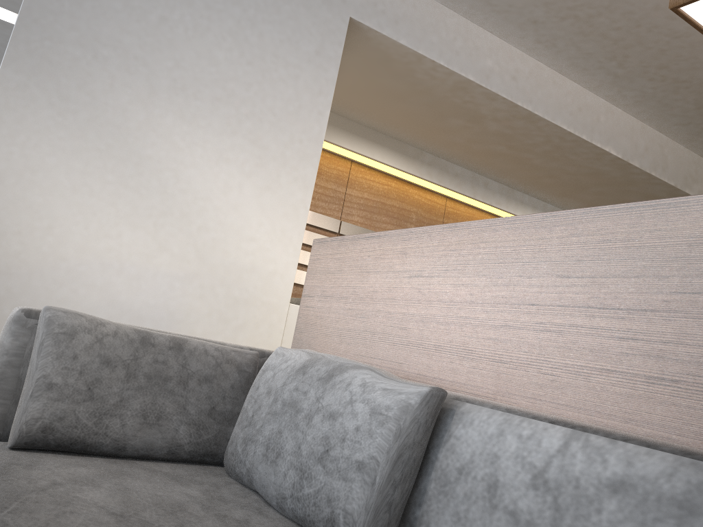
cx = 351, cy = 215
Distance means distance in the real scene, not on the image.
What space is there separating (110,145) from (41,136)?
228mm

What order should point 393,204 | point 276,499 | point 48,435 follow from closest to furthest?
point 276,499 → point 48,435 → point 393,204

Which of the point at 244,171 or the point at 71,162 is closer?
the point at 71,162

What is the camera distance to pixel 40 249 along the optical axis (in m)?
2.08

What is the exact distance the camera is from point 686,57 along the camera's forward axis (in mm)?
3224

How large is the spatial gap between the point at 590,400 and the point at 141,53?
2001mm

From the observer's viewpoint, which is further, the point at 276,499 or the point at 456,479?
the point at 276,499

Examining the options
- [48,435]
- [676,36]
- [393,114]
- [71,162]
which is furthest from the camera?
[393,114]

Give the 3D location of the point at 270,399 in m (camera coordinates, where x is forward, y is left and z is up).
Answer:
(1.34, 0.18, -0.40)

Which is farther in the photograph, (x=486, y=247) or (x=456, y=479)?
(x=486, y=247)

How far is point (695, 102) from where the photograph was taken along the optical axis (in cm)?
367

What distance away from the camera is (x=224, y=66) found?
250 centimetres

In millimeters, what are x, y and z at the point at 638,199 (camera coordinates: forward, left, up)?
(4583, -2164, 124)

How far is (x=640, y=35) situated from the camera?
3.11 meters

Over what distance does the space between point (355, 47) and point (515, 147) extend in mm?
1475

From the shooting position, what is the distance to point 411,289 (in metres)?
1.52

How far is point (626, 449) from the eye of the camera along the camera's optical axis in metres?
0.80

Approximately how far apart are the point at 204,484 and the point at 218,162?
145 centimetres

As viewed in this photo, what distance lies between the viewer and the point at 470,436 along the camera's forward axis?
3.30 feet

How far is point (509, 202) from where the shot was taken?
487 cm

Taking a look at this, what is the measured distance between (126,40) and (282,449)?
5.67 feet

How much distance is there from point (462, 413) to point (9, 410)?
1.02 meters

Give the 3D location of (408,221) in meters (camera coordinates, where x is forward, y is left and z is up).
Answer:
(4.55, -0.43, -0.05)
